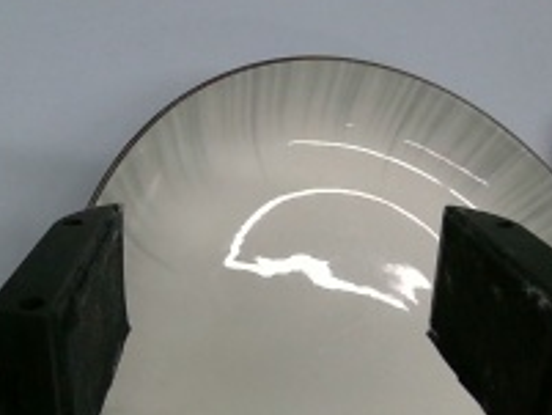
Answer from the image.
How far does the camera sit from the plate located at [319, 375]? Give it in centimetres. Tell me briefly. Relative to the camera, the plate located at [319, 375] sits at a depth of 17.1cm.
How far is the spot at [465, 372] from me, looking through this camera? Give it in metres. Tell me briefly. Along the camera's viewing axis, the spot at [465, 372] is 0.097m out.
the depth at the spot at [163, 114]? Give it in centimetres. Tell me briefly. The estimated depth of the spot at [163, 114] from the camera is 15.5cm.
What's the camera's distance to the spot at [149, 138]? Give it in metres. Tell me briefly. The camera is separated from the spot at [149, 138] by 0.152m.
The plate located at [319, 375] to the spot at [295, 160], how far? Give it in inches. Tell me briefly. The Euclidean distance from the plate located at [319, 375] to the spot at [295, 160] measures 2.7in.
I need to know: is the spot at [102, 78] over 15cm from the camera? yes
